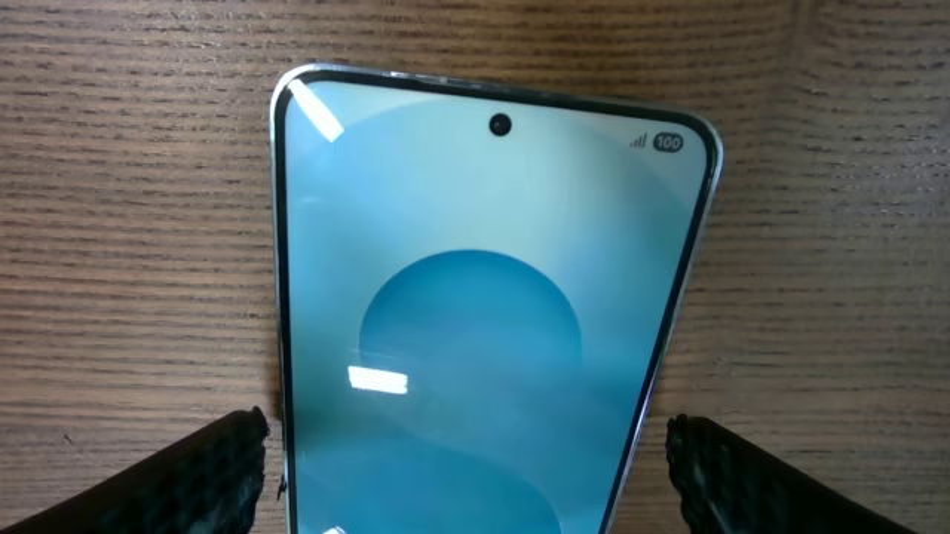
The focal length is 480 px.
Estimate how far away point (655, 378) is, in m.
0.10
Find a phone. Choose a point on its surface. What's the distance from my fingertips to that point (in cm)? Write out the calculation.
Where the fingertips would meet: at (471, 438), depth ≈ 9.5 cm
Phone: at (493, 206), depth ≈ 8.1 cm
Forward = object depth − fingertip depth = 8.1 − 9.5 = -1.4 cm
Right of the fingertips ≈ 0.4 cm
Down from the fingertips ≈ -4.4 cm
Total distance = √(forward² + right² + down²) = √((-1.4)² + 0.4² + (-4.4)²) = 4.6 cm
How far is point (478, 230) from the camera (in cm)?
8.2
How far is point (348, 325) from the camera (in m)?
0.09
